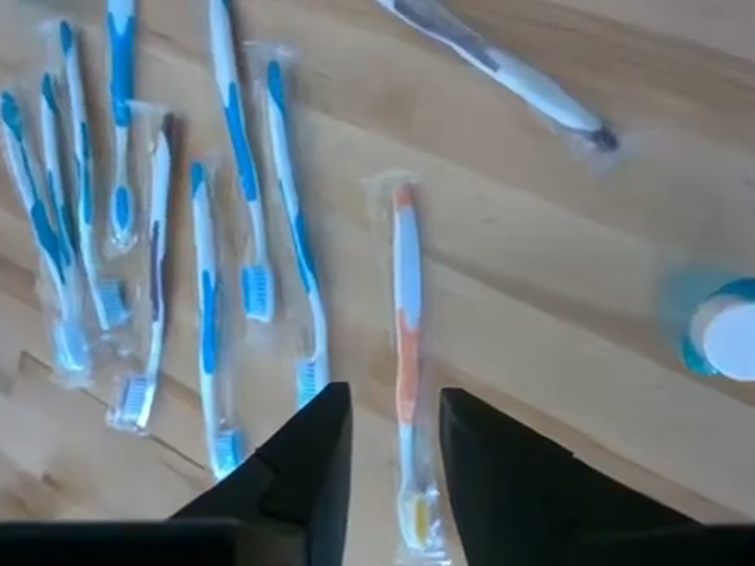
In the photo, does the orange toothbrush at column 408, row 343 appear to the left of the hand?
no
